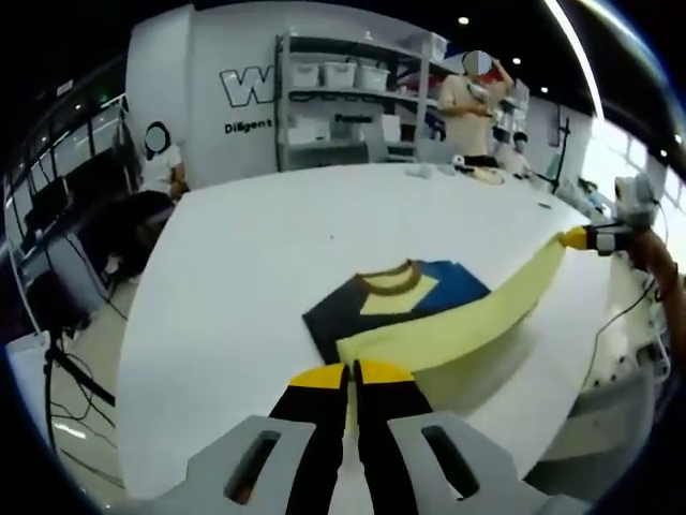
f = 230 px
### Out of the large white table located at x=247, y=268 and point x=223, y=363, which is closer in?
Point x=223, y=363.

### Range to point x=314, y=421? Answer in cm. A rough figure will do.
6 centimeters.

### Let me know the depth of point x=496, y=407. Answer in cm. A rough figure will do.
21 centimeters.

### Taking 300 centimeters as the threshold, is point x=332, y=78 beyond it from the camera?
No.

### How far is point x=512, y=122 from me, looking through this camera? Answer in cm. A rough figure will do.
285 centimeters.

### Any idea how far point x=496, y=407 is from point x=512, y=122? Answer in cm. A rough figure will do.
475 centimeters.

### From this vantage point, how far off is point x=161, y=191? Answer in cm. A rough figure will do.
127 centimeters.

